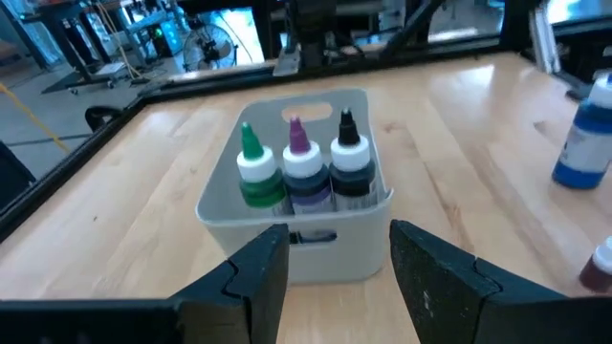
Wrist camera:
the surface at column 539, row 83 depth from viewpoint = 44.5 cm.
farther from viewpoint the surface at column 566, row 290 vs the surface at column 72, row 196 = The surface at column 72, row 196.
3D dist the surface at column 72, row 196 to the surface at column 490, row 137 = 53.9 cm.
sensor-to-surface at column 386, row 218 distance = 20.6 cm.
the surface at column 375, row 171 camera range = 22.2 cm.
the surface at column 490, row 137 z-depth = 36.3 cm.
range to the surface at column 68, row 99 = 356.7 cm.
